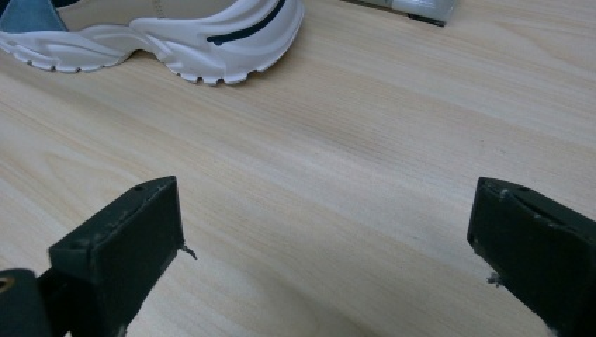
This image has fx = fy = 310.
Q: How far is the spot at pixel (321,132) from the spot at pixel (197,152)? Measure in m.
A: 0.067m
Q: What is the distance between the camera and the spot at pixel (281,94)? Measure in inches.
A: 6.9in
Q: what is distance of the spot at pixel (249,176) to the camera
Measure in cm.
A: 15.4cm
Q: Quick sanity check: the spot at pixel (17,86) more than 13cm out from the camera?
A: Yes
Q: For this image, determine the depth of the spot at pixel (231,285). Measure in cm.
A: 13.2cm
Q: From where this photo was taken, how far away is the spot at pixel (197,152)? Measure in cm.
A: 16.4cm
